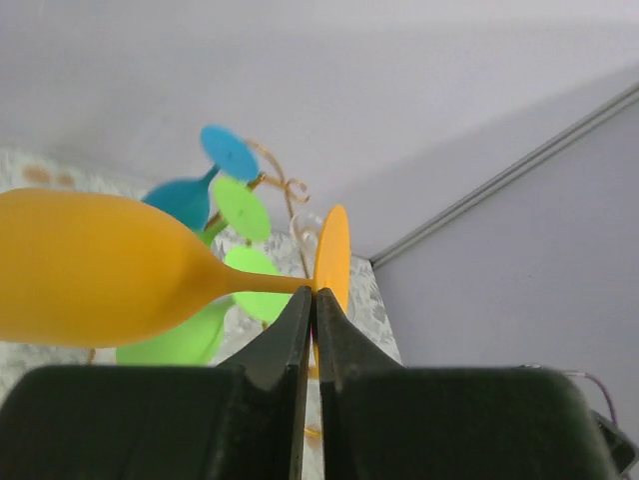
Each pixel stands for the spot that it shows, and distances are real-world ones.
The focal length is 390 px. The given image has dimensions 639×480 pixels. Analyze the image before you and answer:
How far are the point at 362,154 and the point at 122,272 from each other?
72.3cm

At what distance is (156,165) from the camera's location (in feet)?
2.402

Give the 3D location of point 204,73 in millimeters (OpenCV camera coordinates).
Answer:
(-185, -268, 602)

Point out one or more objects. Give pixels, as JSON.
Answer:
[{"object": "orange wine glass", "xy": [90, 265]}]

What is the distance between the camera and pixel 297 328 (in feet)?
0.330

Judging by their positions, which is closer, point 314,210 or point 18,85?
point 18,85

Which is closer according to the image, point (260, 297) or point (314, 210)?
point (260, 297)

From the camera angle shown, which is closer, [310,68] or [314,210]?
[310,68]

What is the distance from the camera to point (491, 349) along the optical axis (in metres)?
0.953

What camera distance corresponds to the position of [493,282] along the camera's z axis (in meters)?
0.986

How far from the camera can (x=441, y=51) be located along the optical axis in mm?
665

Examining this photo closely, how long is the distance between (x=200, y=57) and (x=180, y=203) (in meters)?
0.270

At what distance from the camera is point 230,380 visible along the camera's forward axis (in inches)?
1.41

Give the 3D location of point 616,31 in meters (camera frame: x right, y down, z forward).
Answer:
(0.546, -0.396, 0.714)

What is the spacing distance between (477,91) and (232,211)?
0.617 meters

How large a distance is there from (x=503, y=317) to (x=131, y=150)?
900 mm

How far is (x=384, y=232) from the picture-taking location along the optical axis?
1.134 m

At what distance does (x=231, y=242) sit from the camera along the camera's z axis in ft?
2.765
